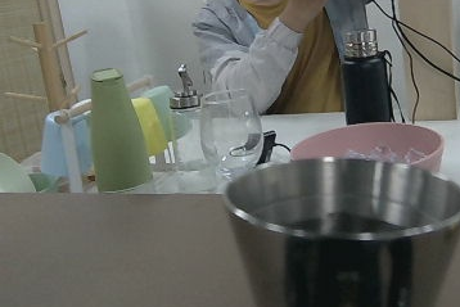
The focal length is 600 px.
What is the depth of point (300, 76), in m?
1.403
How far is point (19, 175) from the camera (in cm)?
94.0
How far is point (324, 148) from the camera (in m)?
0.840
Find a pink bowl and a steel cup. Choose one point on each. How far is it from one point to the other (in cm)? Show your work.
Pink bowl: at (369, 145), depth ≈ 85.2 cm
Steel cup: at (347, 272), depth ≈ 19.7 cm
Difference in the image plane ≈ 10.0 cm
Depth difference = 85.2 - 19.7 = 65.5 cm
Straight-line distance = √(difference in the image plane² + depth difference²) = √(10.0² + 65.5²) = 66.3 cm
